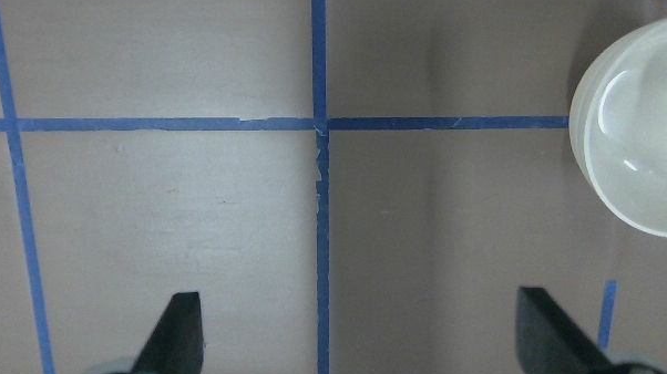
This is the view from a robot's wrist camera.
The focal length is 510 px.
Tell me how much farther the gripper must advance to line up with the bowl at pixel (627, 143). 23.6 centimetres
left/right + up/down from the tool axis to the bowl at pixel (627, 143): 22.4 centimetres to the right, then 1.0 centimetres up
